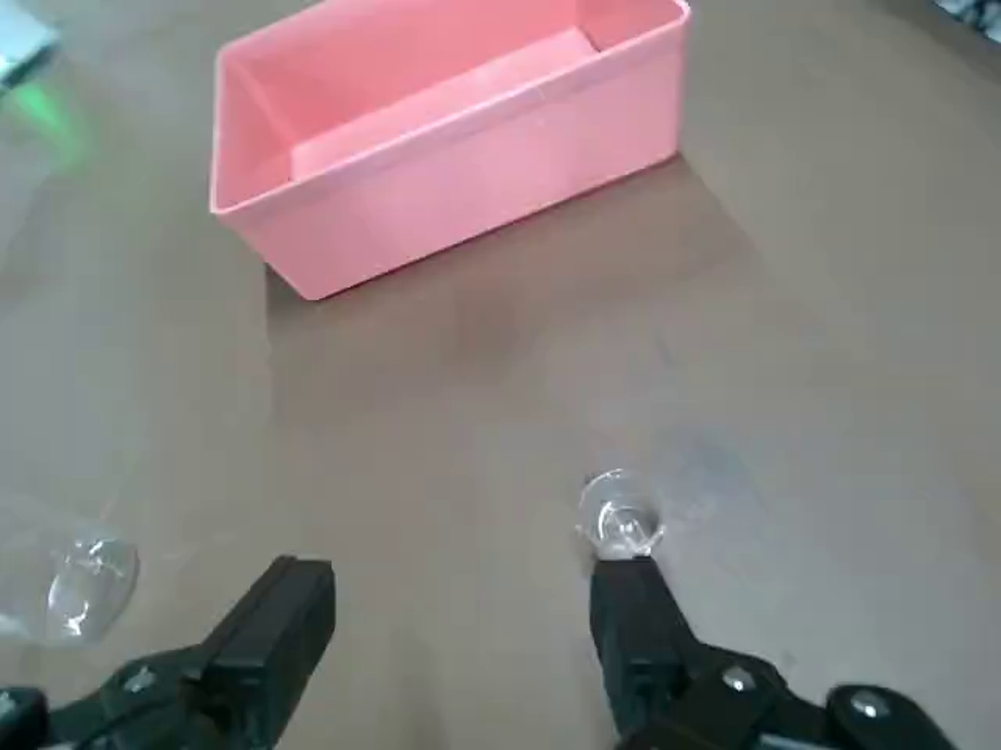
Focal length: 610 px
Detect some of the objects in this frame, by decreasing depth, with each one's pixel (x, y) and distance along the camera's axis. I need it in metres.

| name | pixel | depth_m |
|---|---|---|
| pink plastic bin | [357, 141] | 0.562 |
| clear plastic cup | [64, 578] | 0.380 |
| clear plastic cup | [621, 511] | 0.312 |

